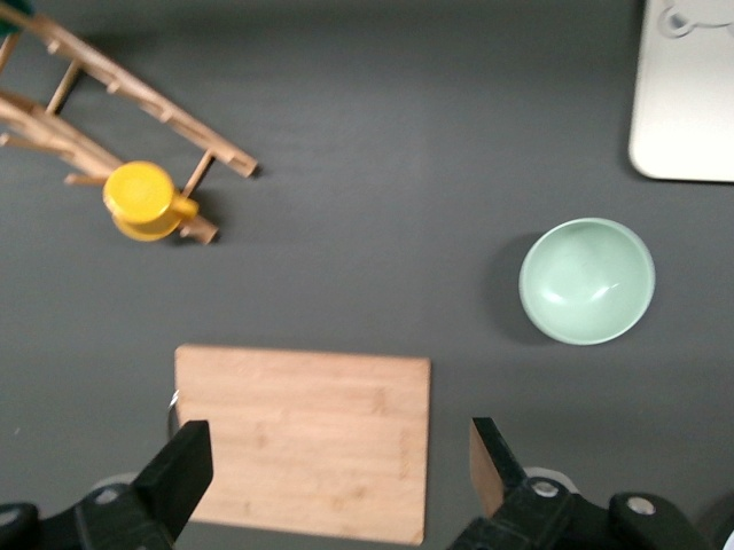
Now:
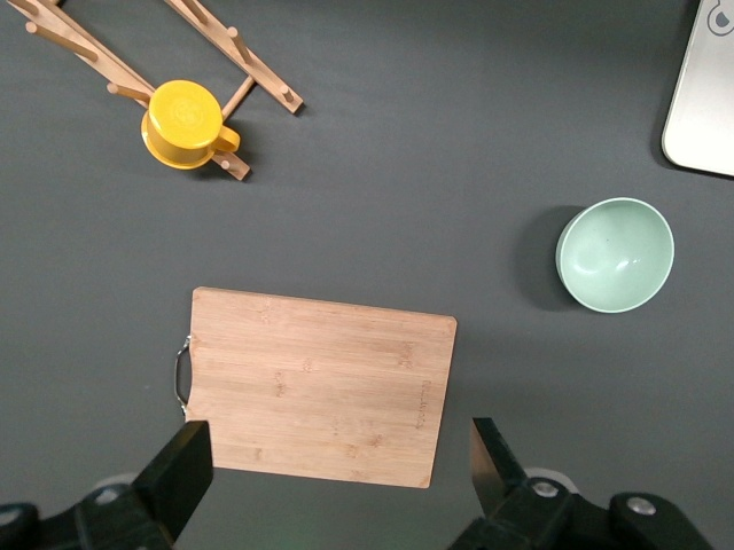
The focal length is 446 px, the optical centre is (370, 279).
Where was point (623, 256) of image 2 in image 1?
[603, 280]
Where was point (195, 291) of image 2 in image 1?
[177, 350]
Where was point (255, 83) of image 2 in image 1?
[212, 154]
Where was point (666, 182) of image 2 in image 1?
[641, 197]
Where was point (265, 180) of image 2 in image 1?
[232, 240]
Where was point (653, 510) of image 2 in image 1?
on the gripper
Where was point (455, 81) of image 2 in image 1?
[400, 125]
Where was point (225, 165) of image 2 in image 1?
[184, 233]
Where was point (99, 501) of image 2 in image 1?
on the gripper
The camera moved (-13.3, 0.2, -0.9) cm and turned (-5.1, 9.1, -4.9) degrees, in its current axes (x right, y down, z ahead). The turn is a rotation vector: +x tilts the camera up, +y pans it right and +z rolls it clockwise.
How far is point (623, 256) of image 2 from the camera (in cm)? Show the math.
Same point in image 1: (603, 280)
Lens distortion: small
Without the rotation = (603, 280) rotated by (5.1, -9.1, 4.9) degrees = (520, 257)
Disparity in x = 520 - 623 = -103 px
Pixels from centre = 520 - 370 = 150 px
Depth = (focal length * move right - pixels from centre * move ahead) / disparity = (446 * (-13.3) - 150 * (-0.9)) / (-103) = (-5931.8 - (-135)) / (-103) = -5796.8 / (-103) = 56.3 cm
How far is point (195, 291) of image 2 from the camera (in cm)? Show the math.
Same point in image 1: (177, 350)
Lens distortion: small
Without the rotation = (177, 350) rotated by (5.1, -9.1, 4.9) degrees = (84, 293)
Disparity in x = 84 - 195 = -111 px
Pixels from centre = 84 - 370 = -286 px
Depth = (focal length * move right - pixels from centre * move ahead) / disparity = (446 * (-13.3) - (-286) * (-0.9)) / (-111) = (-5931.8 - 257.4) / (-111) = -6189.2 / (-111) = 55.8 cm
